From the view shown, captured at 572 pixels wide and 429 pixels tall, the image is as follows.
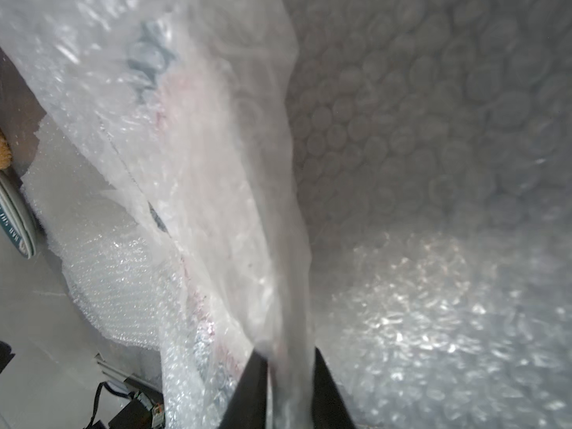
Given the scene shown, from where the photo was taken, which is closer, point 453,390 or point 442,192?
point 442,192

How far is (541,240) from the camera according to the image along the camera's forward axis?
0.093 metres

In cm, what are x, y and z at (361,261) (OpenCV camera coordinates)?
(4.0, 2.3, 14.0)

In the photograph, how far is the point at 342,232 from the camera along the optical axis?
0.458 feet

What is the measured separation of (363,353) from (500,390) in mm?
66

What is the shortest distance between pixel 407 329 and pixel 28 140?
508 millimetres

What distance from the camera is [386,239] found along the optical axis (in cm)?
12.7

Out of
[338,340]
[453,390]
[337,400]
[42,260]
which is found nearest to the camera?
[337,400]

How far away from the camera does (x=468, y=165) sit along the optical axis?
0.097 metres

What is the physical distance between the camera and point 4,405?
58.0 centimetres

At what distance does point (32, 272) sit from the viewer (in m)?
0.638

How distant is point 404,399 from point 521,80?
0.530 feet

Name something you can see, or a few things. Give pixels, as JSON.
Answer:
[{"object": "bubble wrap", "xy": [236, 217]}]

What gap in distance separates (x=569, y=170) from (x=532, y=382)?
0.284 ft

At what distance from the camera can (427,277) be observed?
122mm

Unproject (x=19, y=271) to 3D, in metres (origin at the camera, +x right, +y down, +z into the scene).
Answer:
(-0.614, 0.121, 0.622)

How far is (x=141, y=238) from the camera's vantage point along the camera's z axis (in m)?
0.262
